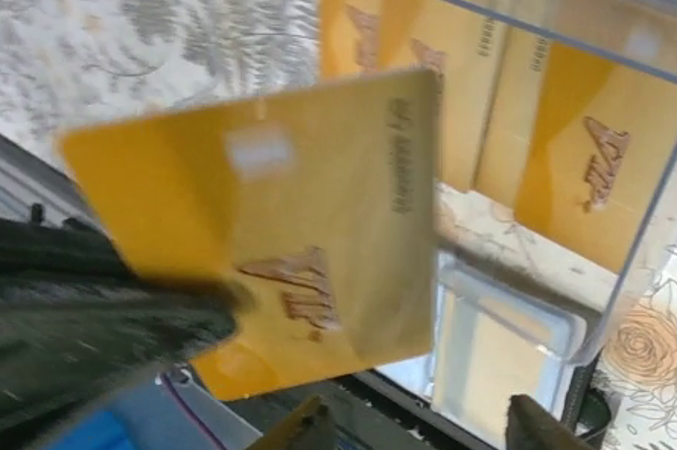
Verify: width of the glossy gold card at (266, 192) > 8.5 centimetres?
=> No.
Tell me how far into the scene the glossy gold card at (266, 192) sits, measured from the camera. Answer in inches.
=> Approximately 4.4 inches.
